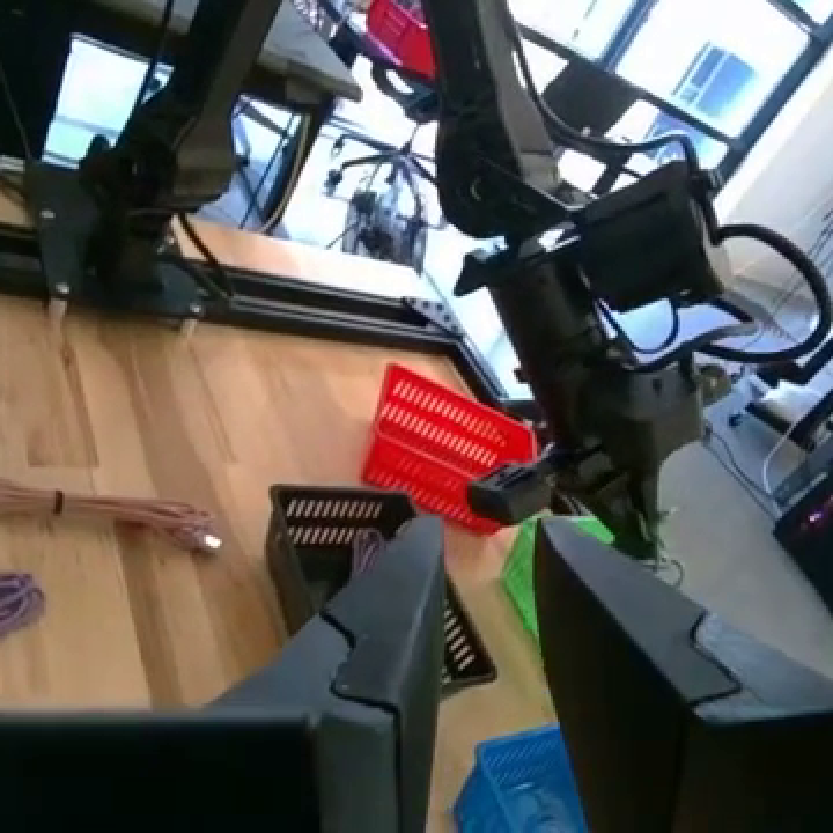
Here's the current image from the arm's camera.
**Question:** What's the along-axis gap between the gripper tips and the black basket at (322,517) in millimeters?
**Answer:** 371

**Question:** Looking at the gripper, is the black basket off to its left or its right?
**Answer:** left

